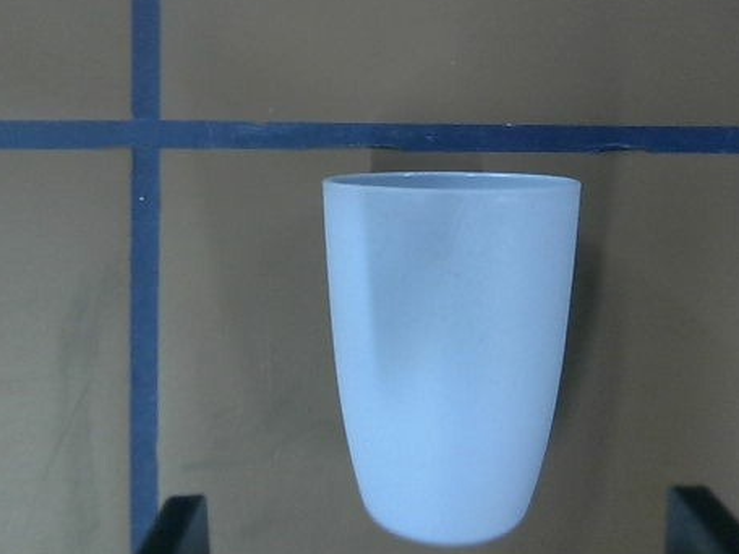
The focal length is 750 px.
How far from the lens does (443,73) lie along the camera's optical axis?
26.2 cm

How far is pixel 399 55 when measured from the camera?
0.260 meters

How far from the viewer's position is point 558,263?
0.688ft

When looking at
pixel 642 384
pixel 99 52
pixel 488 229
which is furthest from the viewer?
pixel 642 384

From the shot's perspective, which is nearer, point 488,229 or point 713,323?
point 488,229

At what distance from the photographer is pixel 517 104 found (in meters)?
0.264

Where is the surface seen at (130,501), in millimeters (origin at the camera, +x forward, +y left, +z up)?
(273, 85, -80)

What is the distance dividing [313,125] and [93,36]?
3.20 inches

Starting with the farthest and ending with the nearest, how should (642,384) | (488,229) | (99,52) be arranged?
(642,384) > (99,52) > (488,229)

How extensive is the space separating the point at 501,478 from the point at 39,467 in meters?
0.163

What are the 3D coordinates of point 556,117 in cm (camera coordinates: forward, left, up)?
(26.5, -6.7, 5.7)

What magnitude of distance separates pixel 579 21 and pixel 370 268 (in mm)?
128

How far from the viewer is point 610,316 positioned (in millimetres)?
274

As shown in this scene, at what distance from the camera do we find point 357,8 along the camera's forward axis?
10.16 inches

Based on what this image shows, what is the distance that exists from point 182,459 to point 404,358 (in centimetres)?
10.9

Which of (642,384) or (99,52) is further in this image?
(642,384)

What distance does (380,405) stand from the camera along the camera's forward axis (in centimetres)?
21.4

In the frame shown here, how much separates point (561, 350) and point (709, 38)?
0.132 m

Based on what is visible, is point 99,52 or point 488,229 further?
point 99,52

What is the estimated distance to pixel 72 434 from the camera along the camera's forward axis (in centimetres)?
26.9

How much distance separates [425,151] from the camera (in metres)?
0.264

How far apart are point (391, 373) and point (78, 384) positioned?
124 mm

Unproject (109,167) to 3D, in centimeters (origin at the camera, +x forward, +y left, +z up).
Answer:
(26.0, 9.0, 3.8)
